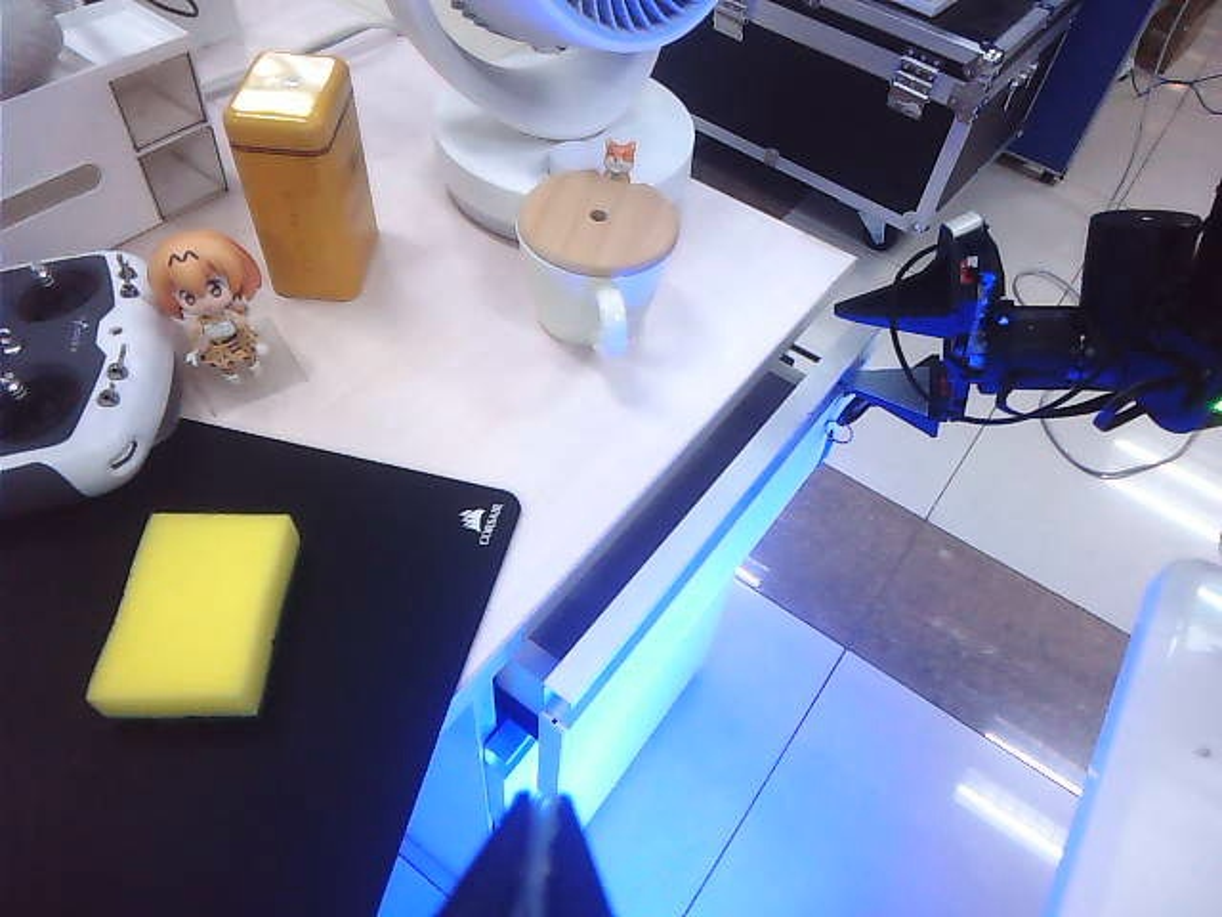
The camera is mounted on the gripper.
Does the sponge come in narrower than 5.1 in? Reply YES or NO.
YES
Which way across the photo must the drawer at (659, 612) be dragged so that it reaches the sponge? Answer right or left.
left
